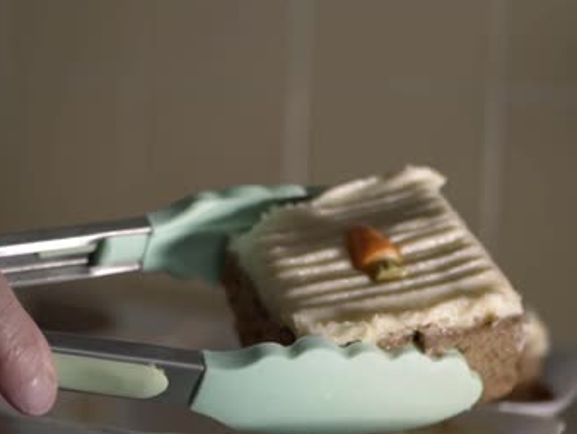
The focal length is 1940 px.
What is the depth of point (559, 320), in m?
0.921
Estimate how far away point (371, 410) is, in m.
0.638
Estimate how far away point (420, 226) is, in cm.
71.0
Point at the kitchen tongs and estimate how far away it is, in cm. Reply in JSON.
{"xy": [227, 375], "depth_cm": 61.4}
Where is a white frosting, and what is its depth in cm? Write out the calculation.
Pixel: (345, 291)
Edges: (229, 250), (506, 277)
Apparent span = sqrt((506 - 229)^2 + (277 - 250)^2) = 278 px
True span: about 9.9 cm
Distance = focal length * true span / apparent span = 1940 * 9.9 / 278 = 69.1 cm
